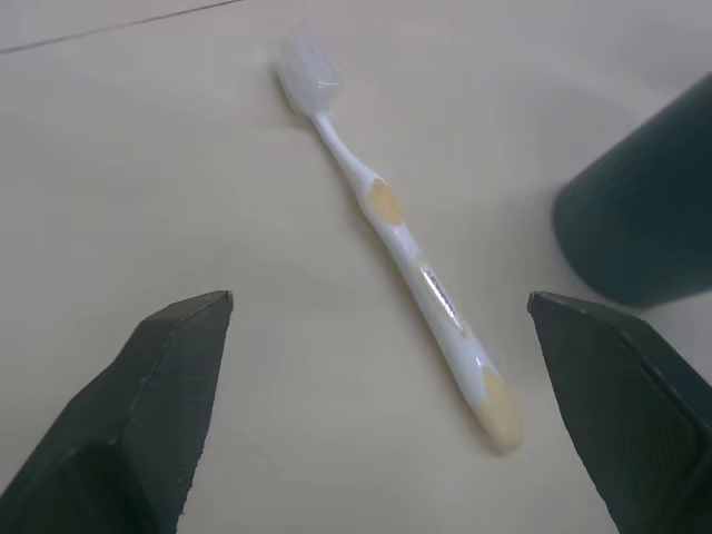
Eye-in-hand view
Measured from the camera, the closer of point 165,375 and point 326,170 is point 165,375.
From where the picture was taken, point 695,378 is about 6.1 centimetres away.
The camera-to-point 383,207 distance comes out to 19.2 centimetres.
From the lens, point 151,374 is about 6.3 centimetres away.
